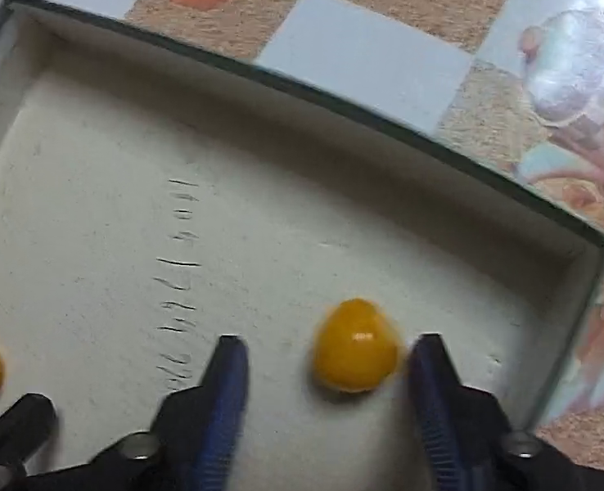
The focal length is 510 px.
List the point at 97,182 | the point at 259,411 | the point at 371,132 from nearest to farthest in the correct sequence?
the point at 371,132, the point at 259,411, the point at 97,182

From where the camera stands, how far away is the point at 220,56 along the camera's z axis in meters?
0.120

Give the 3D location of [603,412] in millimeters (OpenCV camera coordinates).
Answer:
(81, 46, 114)

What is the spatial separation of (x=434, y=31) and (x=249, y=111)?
0.062 m

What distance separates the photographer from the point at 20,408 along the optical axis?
12.9cm

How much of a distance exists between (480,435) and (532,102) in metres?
0.097

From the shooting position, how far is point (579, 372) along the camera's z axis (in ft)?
0.386

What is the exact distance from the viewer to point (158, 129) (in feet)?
0.510

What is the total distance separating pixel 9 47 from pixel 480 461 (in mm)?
196

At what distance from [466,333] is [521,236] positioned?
0.029 meters

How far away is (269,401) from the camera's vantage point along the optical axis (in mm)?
135

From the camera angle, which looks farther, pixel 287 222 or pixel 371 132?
pixel 287 222

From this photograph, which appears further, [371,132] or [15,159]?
[15,159]

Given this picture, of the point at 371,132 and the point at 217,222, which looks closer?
the point at 371,132

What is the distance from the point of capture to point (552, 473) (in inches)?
2.63

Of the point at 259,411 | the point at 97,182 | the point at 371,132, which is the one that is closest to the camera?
the point at 371,132

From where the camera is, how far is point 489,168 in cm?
9.9

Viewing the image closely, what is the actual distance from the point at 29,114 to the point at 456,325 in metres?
0.174

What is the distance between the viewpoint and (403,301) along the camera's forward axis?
0.130 meters

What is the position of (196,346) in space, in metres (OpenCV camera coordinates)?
(-0.031, 0.029, 0.142)

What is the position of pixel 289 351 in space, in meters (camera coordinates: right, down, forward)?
(-0.004, 0.029, 0.135)

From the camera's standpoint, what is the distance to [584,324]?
91 millimetres
